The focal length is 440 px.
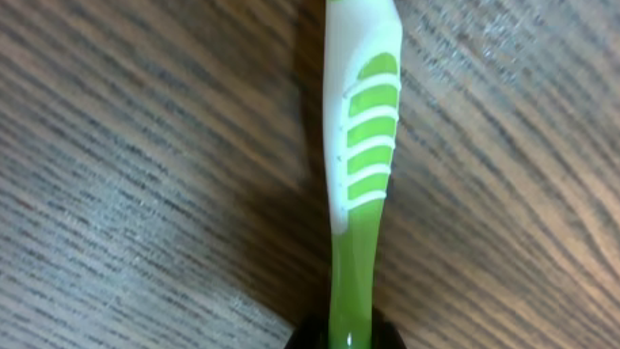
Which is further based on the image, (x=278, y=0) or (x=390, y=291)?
(x=390, y=291)

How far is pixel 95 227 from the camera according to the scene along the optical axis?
8.6cm

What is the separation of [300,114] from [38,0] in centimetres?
4.4

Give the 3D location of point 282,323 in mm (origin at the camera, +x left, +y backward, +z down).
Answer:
(6, -95, 32)

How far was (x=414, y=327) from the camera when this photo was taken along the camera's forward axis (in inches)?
3.78

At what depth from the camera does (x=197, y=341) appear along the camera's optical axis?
0.316ft

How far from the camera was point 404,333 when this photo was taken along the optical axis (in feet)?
0.32

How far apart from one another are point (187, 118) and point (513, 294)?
0.08 metres

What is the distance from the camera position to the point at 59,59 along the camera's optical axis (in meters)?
0.07

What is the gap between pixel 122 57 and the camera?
75mm

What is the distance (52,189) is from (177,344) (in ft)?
0.13

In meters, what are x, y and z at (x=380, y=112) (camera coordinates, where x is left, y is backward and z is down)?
(-0.012, -0.074, -0.011)

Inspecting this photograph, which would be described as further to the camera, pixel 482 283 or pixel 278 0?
pixel 482 283

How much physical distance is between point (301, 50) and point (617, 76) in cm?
5.7

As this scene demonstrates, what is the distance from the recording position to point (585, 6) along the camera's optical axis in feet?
0.23

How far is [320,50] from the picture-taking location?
74 millimetres

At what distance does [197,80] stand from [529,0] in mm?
57

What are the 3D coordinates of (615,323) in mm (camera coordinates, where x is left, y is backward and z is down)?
(-72, -97, 35)

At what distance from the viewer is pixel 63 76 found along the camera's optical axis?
0.08 meters

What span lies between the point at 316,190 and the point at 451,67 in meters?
0.03
